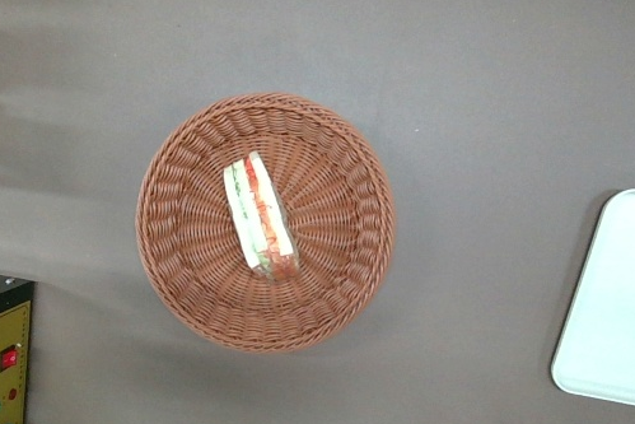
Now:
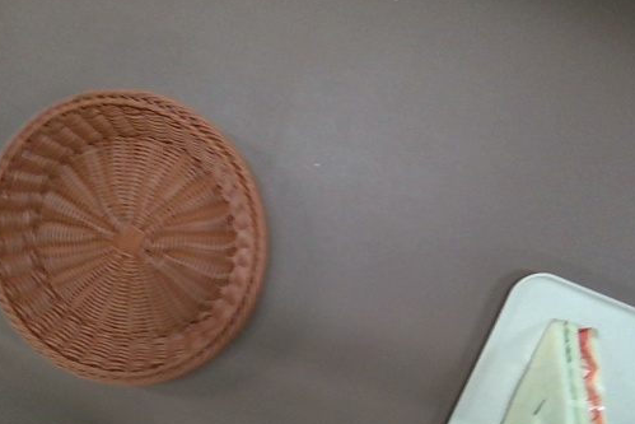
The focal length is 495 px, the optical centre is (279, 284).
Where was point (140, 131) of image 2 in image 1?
[259, 128]
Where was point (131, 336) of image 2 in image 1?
[276, 310]
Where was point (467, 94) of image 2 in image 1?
[544, 41]
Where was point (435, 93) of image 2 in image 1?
[515, 46]
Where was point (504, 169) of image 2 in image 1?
[585, 103]
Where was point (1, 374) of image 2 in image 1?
[163, 365]
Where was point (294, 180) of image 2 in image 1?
[399, 146]
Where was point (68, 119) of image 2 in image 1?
[201, 129]
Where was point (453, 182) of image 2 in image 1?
[540, 123]
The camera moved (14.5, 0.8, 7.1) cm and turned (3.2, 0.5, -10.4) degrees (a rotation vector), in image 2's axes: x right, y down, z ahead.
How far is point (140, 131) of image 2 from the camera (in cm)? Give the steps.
In image 1: (259, 128)
Lens distortion: small
With the camera's turn undone = (259, 128) rotated by (-3.2, -0.5, 10.4) degrees = (281, 156)
Shift in x = 281 − 140 = 141 px
Pixels from centre = 281 − 279 = 2 px
Depth = (focal length × move right − pixels from centre × move ahead) / shift = (495 × 14.5 − 2 × 7.1) / 141 = (7177.5 − 14.2) / 141 = 7163.3 / 141 = 50.8 cm
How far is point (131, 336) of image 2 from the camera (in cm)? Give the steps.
In image 1: (276, 310)
Lens distortion: small
With the camera's turn undone = (276, 310) rotated by (-3.2, -0.5, 10.4) degrees = (265, 336)
Shift in x = 265 − 131 = 134 px
Pixels from centre = 265 − 279 = -14 px
Depth = (focal length × move right − pixels from centre × move ahead) / shift = (495 × 14.5 − (-14) × 7.1) / 134 = (7177.5 − (-99.4)) / 134 = 7276.9 / 134 = 54.3 cm
